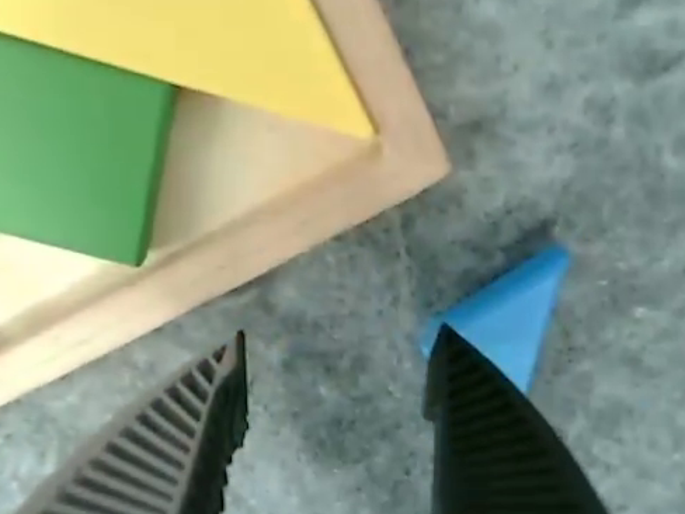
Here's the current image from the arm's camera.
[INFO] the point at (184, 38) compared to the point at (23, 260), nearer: The point at (184, 38)
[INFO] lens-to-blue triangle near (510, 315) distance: 5.2 inches
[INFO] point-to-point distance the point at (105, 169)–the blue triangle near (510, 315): 3.3 inches
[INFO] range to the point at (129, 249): 4.8 inches
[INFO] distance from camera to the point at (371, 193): 4.8 inches
